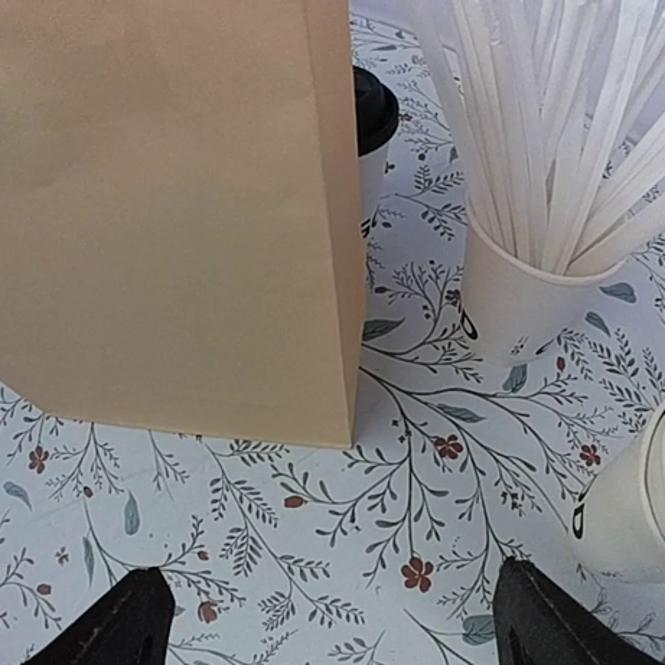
Compared with the brown cardboard cup carrier at pixel [110, 188], the white cup at pixel [619, 541] sits to the right in the photo.
the white cup at pixel [619, 541] is the destination; in depth from the camera, the brown cardboard cup carrier at pixel [110, 188] goes farther
In this shot, the vertical image direction of the white cup at pixel [619, 541] with respect to the brown cardboard cup carrier at pixel [110, 188] is down.
